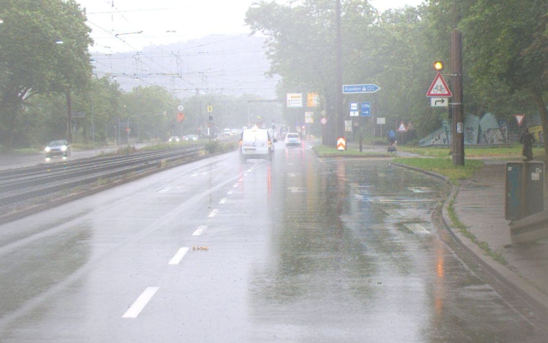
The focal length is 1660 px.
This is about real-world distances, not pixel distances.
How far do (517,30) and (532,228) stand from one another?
166 feet

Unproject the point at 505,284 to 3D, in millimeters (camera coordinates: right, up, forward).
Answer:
(2466, -1194, 17691)

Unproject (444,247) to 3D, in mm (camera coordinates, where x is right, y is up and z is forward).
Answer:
(7107, -3154, 69315)

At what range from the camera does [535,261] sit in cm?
1918

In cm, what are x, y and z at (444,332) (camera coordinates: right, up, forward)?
(708, -663, 6902)

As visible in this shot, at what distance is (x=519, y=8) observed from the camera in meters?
61.1

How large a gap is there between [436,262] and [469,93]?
280 inches

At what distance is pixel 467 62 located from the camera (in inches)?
2716

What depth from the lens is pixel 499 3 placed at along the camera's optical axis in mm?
61095

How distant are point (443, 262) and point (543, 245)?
48.3m

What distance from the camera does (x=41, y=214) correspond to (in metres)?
31.9

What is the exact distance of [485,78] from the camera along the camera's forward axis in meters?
68.9

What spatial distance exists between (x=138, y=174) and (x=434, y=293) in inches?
760

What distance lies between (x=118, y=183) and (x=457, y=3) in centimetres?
2184

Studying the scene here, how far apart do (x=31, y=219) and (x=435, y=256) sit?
41289 millimetres

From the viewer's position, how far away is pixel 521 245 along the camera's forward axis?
2133 cm

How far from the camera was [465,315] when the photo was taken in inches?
2715

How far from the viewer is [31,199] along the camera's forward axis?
36.9 meters
